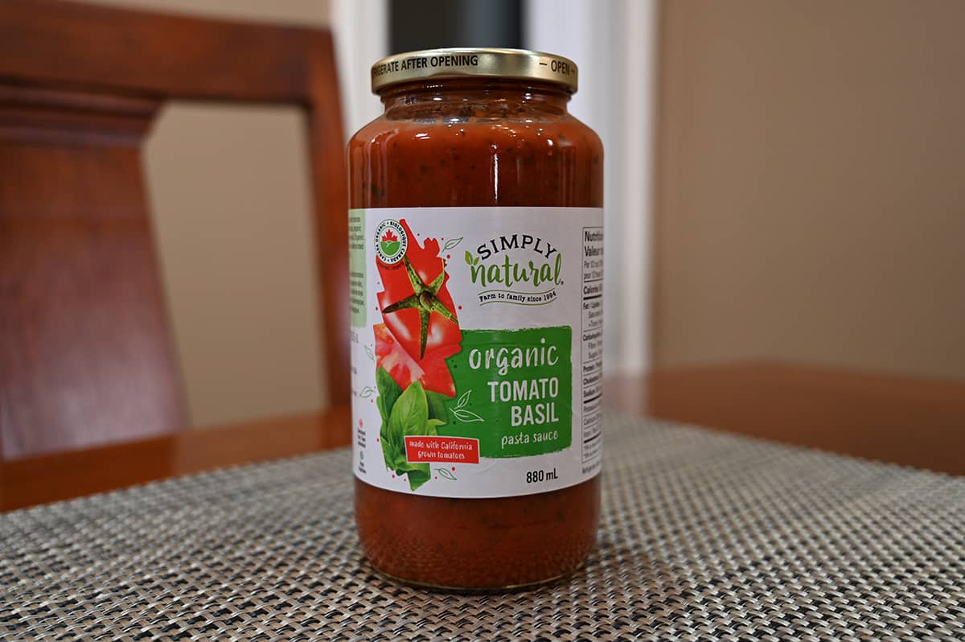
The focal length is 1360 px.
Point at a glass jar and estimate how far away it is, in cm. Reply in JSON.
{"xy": [476, 319], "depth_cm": 47.6}
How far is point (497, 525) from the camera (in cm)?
48.7
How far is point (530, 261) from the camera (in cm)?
47.8
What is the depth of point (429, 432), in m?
0.48
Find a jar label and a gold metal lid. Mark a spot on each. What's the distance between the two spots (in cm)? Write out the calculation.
Jar label: pixel (476, 347), depth ~ 47.7 cm
Gold metal lid: pixel (474, 67), depth ~ 47.5 cm
Offset across the image ~ 9.7 cm
Depth offset = 47.7 - 47.5 = 0.2 cm
Total distance = sqrt(offset across the image**2 + depth offset**2) = sqrt(9.7**2 + 0.2**2) = 9.7 cm
